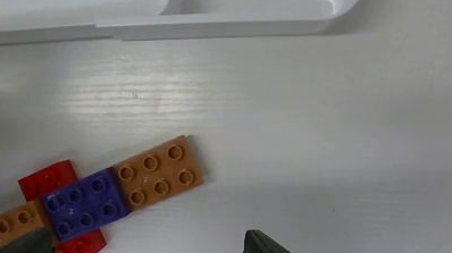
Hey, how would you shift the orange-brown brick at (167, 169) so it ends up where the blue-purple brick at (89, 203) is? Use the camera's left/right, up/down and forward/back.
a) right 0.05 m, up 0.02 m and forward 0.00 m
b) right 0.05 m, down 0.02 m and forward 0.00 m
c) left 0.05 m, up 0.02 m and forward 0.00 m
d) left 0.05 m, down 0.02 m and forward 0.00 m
d)

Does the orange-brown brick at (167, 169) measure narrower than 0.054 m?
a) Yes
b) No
a)

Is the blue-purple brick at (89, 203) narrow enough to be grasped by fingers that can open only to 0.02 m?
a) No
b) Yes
a)

